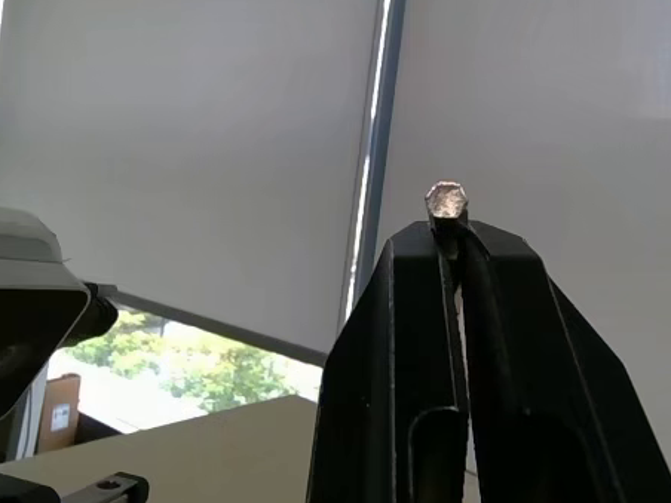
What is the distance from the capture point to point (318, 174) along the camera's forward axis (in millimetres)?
900

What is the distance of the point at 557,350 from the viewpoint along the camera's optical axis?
0.216 feet

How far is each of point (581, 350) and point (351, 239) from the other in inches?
31.90

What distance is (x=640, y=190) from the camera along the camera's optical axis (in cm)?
63.9

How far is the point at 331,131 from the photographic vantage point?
0.885 metres

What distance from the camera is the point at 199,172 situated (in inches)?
39.92

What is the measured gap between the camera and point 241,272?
98.3cm

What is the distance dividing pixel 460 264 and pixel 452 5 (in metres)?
0.771

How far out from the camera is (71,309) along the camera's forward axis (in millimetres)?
144

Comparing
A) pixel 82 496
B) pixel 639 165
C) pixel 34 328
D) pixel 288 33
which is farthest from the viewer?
pixel 288 33

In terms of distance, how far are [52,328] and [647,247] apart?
2.122ft

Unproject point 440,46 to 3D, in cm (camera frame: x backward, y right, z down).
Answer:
(-78.0, 14.3, -28.1)

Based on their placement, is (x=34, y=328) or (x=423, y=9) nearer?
(x=34, y=328)

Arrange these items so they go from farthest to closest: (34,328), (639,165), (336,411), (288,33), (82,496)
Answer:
(288,33) → (639,165) → (82,496) → (34,328) → (336,411)

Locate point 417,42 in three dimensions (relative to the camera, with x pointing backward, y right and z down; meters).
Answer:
(-0.797, 0.115, -0.293)

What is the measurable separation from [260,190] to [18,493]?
804 mm

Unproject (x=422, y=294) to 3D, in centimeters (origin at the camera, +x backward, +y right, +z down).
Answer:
(-7.2, 1.1, 0.5)

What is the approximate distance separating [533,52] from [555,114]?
85 millimetres

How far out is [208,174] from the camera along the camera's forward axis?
3.296 feet

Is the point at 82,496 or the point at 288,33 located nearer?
the point at 82,496

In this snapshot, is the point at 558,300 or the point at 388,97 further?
the point at 388,97

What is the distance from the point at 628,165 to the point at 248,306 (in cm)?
61.4

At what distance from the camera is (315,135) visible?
2.946ft
